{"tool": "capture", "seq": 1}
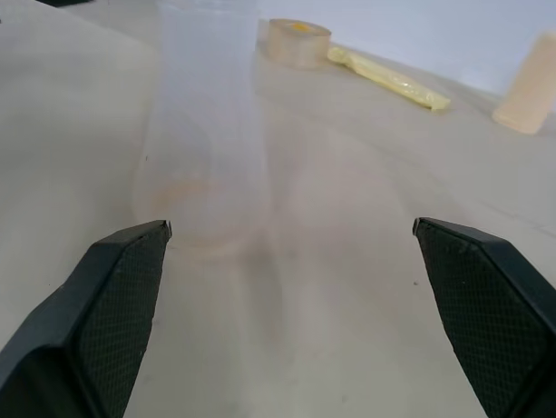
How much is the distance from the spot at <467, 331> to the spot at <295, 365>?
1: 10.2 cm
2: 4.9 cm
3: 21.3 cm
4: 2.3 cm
1
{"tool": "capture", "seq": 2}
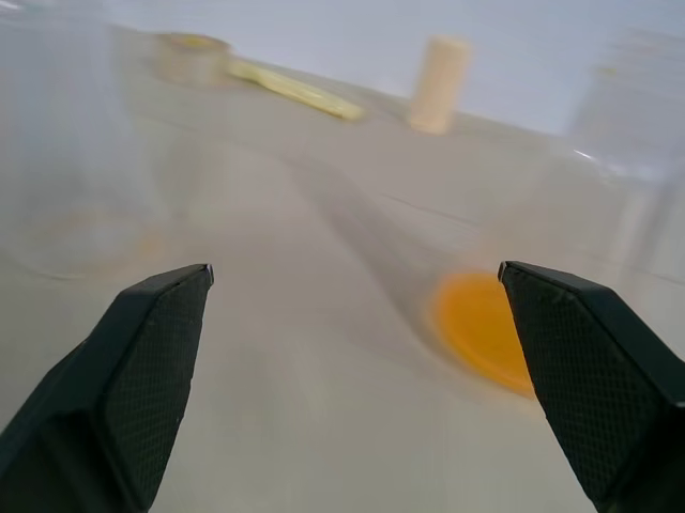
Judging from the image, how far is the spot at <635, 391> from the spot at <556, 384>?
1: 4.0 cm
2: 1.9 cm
2
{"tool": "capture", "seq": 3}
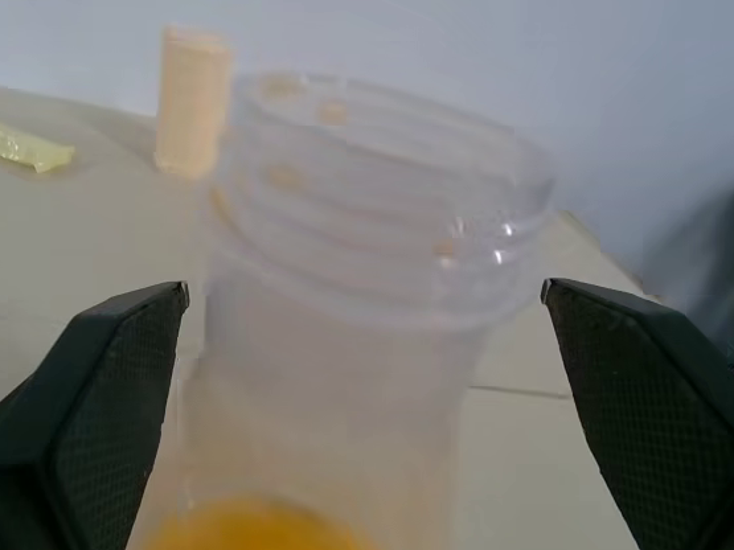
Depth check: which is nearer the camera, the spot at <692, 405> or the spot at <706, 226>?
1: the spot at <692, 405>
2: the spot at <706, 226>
1
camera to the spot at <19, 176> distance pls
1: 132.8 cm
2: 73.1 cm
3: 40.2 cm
3
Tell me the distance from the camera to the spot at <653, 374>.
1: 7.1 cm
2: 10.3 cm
1
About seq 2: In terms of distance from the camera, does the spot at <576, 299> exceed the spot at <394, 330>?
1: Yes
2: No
2
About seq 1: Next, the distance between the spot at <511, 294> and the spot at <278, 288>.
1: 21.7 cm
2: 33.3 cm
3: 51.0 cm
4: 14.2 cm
4
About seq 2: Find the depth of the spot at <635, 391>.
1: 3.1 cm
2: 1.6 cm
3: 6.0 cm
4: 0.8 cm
3
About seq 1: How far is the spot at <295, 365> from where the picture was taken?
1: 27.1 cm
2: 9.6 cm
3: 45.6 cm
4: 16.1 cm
4
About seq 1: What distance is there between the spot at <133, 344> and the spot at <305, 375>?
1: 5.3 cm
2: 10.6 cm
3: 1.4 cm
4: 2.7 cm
2
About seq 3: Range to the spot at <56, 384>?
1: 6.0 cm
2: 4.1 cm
1
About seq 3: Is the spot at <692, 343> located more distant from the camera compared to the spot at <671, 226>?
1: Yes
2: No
2
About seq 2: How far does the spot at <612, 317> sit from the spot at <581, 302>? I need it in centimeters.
0.5 cm.
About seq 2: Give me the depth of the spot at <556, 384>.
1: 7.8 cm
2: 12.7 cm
1
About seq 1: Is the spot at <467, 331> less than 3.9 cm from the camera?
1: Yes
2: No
2
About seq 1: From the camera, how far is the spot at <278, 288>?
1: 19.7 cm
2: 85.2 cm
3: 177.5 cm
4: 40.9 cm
1
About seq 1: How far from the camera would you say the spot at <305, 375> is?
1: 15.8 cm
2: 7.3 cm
1
